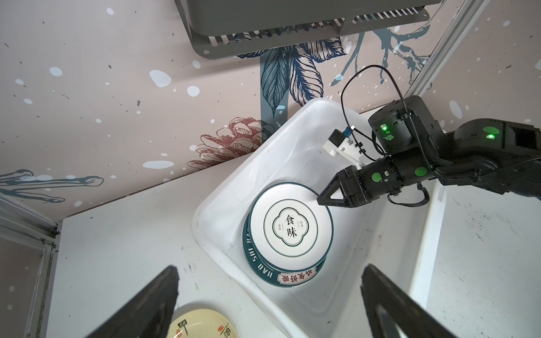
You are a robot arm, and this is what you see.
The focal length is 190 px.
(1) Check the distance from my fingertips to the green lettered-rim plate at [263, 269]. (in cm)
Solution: Approx. 30.1 cm
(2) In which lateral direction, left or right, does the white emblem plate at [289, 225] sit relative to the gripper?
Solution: Right
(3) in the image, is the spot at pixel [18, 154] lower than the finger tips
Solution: No
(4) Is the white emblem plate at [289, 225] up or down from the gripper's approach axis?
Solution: Down
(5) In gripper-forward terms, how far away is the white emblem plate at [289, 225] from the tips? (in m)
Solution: Approx. 0.256 m
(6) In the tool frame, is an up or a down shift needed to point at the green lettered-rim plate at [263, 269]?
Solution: Down
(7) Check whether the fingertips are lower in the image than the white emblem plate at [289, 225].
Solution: Yes
